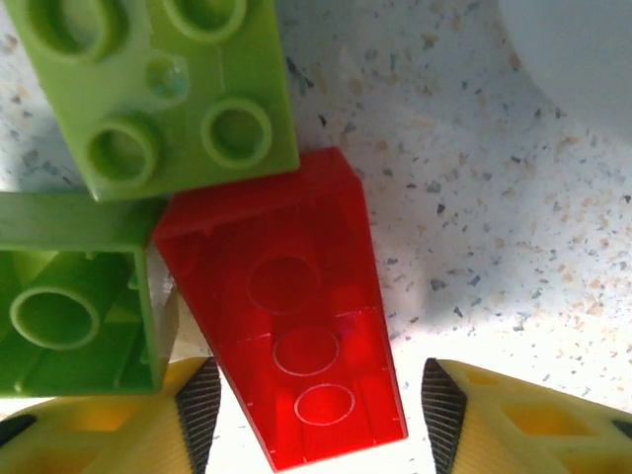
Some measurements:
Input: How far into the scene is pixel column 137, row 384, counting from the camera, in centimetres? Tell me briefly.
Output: The camera sees pixel column 137, row 384 at a depth of 6.6 centimetres.
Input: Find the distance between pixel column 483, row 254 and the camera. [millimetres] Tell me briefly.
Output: Pixel column 483, row 254 sits 94 millimetres from the camera.
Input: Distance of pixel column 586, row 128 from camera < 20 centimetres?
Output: yes
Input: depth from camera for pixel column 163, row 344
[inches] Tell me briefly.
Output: In camera coordinates, pixel column 163, row 344 has a depth of 2.7 inches.
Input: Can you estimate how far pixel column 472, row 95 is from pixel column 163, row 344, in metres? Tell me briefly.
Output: A string stretched from pixel column 163, row 344 to pixel column 472, row 95 would measure 0.076 metres.
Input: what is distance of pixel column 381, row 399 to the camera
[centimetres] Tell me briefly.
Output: In camera coordinates, pixel column 381, row 399 has a depth of 8.0 centimetres.
